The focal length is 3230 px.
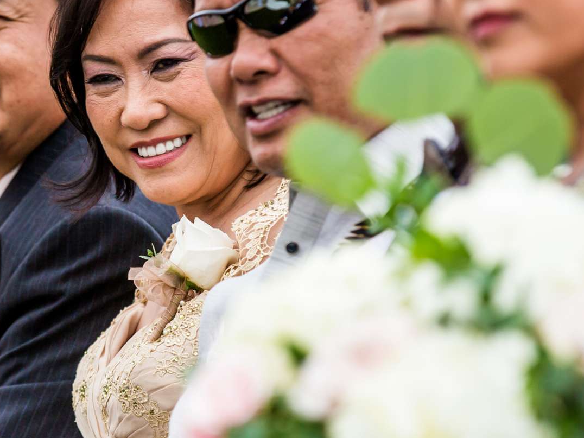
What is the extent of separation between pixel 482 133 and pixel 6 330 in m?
2.85

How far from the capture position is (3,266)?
5.69 metres

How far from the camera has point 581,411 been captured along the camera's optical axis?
2554mm

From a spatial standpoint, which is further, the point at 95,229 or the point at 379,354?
the point at 95,229

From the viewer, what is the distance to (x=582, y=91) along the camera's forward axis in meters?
3.23

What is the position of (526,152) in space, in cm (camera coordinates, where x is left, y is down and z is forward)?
(-20, -6, 282)

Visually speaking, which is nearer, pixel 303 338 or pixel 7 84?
pixel 303 338

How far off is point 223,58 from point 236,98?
0.22 ft

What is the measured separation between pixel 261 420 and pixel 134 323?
2.25 m

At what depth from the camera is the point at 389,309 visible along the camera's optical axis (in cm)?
275

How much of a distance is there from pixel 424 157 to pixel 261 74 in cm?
43

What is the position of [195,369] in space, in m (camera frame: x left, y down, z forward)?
(0.13, 0.21, 4.48)

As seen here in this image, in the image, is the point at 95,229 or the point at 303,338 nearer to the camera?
the point at 303,338

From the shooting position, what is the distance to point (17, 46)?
606 centimetres

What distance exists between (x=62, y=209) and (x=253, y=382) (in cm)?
280

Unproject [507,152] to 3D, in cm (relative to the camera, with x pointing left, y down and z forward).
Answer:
(-19, -6, 283)

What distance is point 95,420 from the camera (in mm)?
4929

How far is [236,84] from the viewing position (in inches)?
165

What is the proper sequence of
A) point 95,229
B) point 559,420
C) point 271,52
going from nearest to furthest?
1. point 559,420
2. point 271,52
3. point 95,229

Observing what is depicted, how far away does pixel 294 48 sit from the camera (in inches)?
163

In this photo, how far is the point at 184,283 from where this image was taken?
4842mm

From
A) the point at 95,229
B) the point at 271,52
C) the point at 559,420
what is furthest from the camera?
the point at 95,229

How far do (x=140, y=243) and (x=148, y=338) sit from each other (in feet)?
1.98
